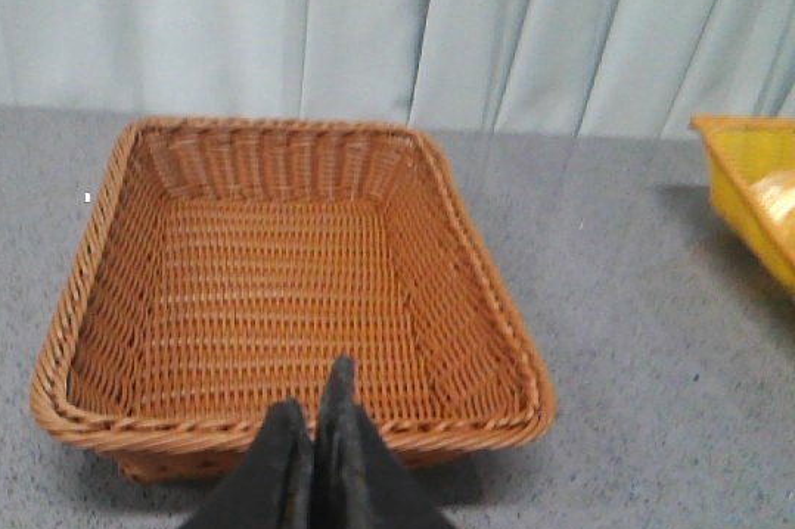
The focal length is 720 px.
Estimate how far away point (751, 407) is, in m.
0.451
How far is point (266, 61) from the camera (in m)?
0.711
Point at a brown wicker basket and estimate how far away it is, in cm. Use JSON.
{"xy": [252, 251], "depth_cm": 52.5}
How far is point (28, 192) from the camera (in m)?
0.590
